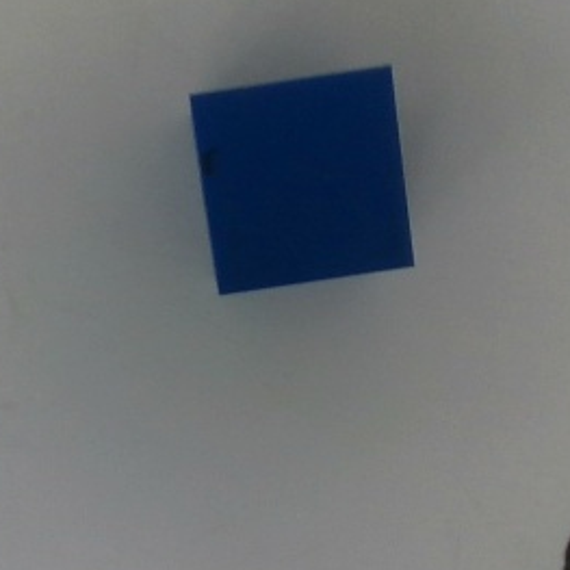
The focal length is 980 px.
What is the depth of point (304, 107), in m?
0.232
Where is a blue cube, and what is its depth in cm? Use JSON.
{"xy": [302, 176], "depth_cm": 23.4}
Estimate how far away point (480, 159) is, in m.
0.285
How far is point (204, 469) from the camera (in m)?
0.297
